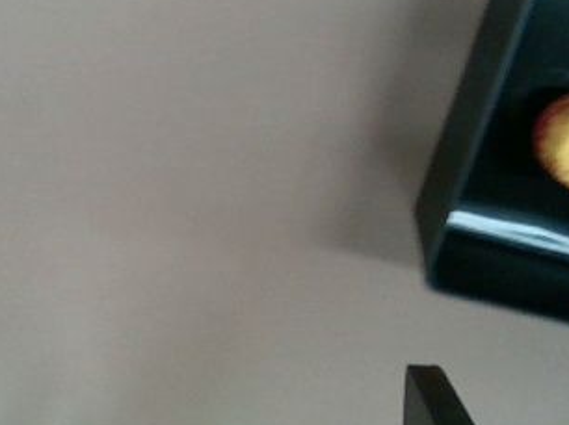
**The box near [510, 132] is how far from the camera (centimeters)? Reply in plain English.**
The camera is 58.4 cm from the box near [510, 132].

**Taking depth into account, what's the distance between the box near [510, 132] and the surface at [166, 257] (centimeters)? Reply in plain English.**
I'd say 30.4 cm.

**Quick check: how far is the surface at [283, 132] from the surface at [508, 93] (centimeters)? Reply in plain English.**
Somewhere around 17.9 cm.

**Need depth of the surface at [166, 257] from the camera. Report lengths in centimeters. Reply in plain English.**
It's about 62.8 cm away.

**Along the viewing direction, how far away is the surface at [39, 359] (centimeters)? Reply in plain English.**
I'd say 67.2 cm.

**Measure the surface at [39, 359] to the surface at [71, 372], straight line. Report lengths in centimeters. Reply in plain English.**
Best guess: 3.2 cm.

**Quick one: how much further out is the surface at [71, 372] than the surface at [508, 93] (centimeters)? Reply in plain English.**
10.8 cm more distance.

